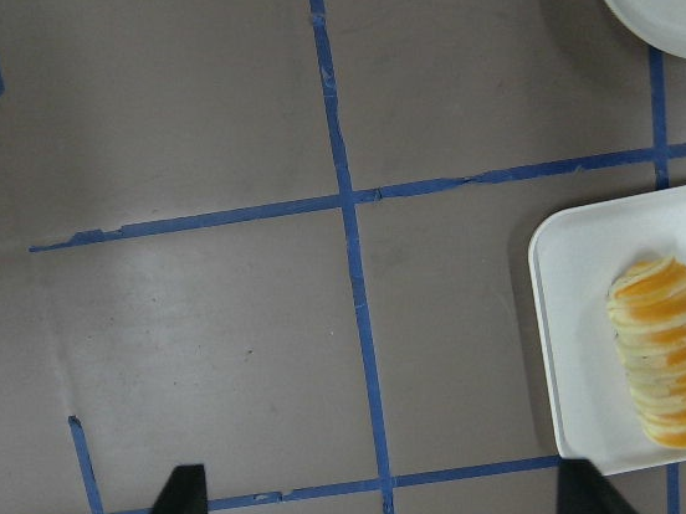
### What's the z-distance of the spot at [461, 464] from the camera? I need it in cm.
47.9 cm from the camera.

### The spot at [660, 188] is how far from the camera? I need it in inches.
17.3 in, roughly.

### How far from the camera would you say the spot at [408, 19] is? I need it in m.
I'd estimate 0.419 m.

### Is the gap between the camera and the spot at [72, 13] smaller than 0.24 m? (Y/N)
N.

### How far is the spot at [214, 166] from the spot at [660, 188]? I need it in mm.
Looks like 338 mm.

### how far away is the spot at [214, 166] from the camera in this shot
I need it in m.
It's 0.437 m away.

